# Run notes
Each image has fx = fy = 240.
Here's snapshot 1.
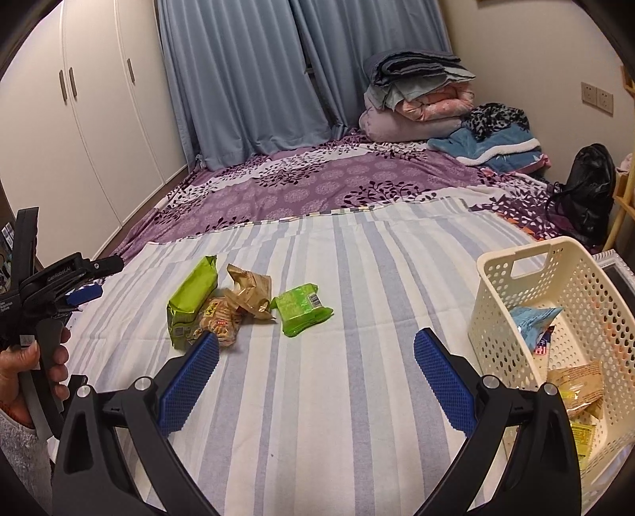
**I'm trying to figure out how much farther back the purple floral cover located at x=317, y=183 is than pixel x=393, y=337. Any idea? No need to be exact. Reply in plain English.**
Close to 647 millimeters.

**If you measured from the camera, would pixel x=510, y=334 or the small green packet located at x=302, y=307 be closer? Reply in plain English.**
Pixel x=510, y=334 is the nearer one.

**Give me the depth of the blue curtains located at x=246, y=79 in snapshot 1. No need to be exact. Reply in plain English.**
The depth is 1119 millimeters.

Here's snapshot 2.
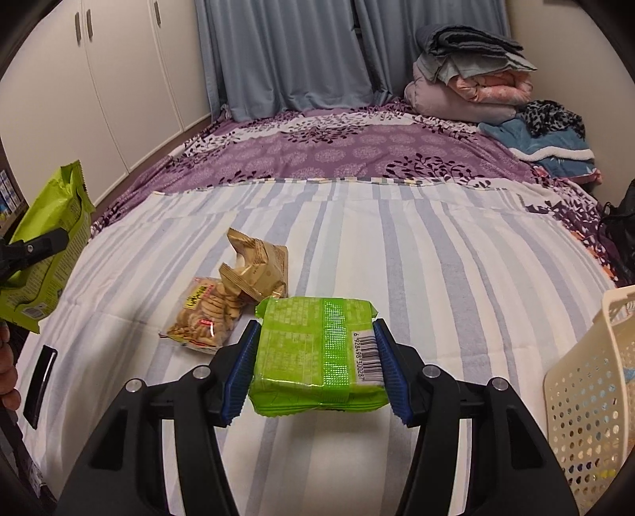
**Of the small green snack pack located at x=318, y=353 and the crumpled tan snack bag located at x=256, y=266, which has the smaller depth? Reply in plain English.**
Closer: the small green snack pack

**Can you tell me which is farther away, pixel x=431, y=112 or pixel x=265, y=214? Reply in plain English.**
Pixel x=431, y=112 is the farther one.

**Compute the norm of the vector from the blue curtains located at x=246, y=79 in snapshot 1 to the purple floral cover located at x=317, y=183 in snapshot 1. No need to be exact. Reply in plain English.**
Approximately 907 millimeters.

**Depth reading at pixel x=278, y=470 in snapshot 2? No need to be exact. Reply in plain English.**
132 millimeters.

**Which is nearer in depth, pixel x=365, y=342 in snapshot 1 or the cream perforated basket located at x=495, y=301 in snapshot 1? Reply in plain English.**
Going with the cream perforated basket located at x=495, y=301 in snapshot 1.

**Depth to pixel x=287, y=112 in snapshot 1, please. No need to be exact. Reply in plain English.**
Maybe 1261 millimeters.

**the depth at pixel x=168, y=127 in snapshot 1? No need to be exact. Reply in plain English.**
The camera is 1141 millimeters from pixel x=168, y=127 in snapshot 1.

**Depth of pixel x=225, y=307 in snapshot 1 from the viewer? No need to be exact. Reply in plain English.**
334 millimeters, roughly.

